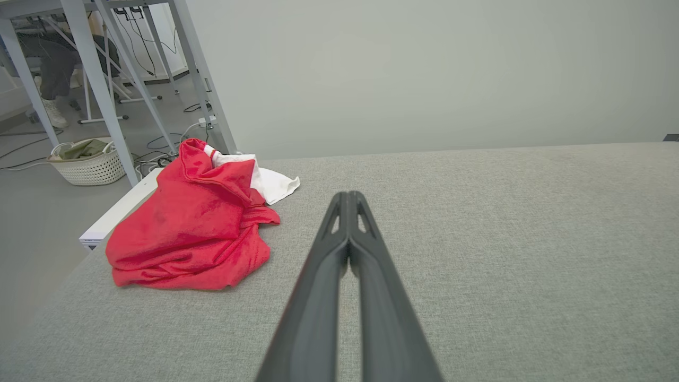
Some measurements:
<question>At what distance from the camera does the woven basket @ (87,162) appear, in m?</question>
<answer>about 1.050m</answer>
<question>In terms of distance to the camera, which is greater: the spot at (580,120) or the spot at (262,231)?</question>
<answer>the spot at (580,120)</answer>
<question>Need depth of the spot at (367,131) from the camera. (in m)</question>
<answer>about 0.677m</answer>
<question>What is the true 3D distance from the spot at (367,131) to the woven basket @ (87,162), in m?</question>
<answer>about 1.187m</answer>
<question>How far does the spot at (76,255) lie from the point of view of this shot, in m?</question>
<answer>about 0.818m</answer>
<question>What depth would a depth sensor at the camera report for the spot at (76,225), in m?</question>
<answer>about 0.933m</answer>
